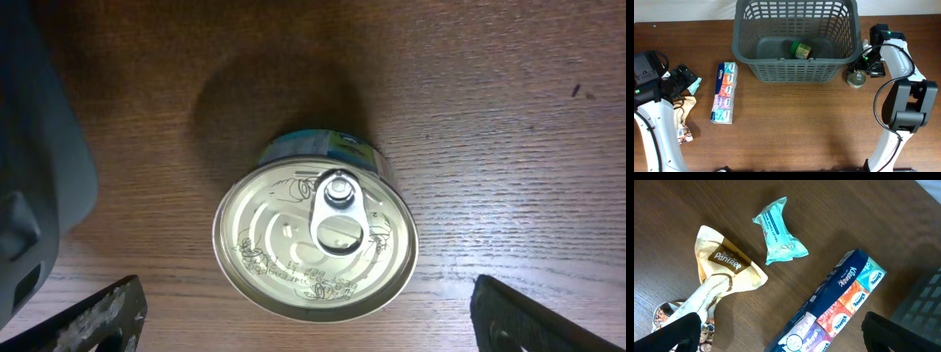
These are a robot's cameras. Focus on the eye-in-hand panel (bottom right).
Relative to my fingertips, how far to the side is the teal wipes packet at (779, 231)? Report lengths in millimetres. Answer in JSON. Positive means left. -> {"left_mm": 14}
Relative to my fingertips, how far to the side is the beige snack bag at (720, 273)? Report lengths in millimetres. Answer in JSON. Use signs: + is left. -> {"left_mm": 113}
Is the beige snack bag at (720, 273) beyond where the jaws end up after a 100 mm advance along their pointing direction? Answer in JSON. -> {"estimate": true}
